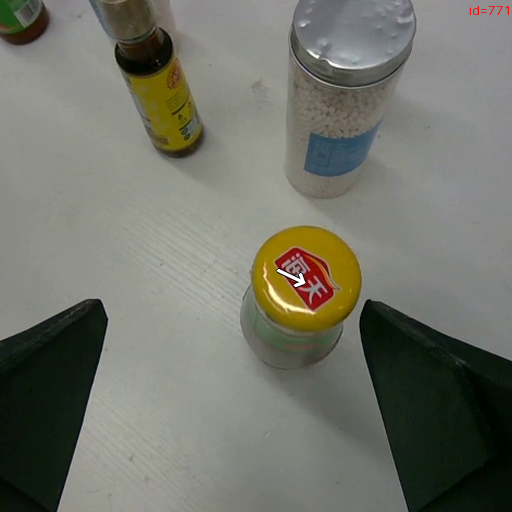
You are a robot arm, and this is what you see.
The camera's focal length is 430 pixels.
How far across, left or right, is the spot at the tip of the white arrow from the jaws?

Right 22 millimeters

